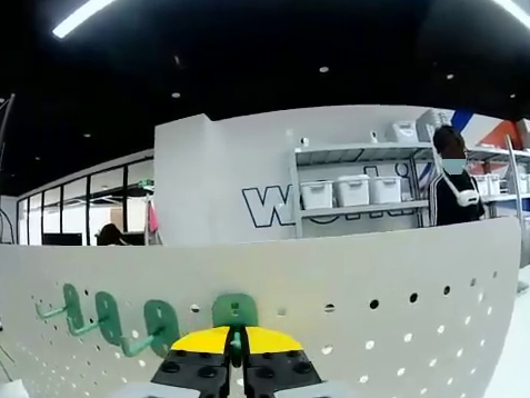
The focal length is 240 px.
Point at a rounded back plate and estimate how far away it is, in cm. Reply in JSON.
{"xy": [235, 310], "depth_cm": 12.1}
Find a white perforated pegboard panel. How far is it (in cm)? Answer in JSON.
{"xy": [398, 322], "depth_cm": 9.9}
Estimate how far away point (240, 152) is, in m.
2.71
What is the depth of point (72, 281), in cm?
16.6
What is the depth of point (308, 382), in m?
0.06
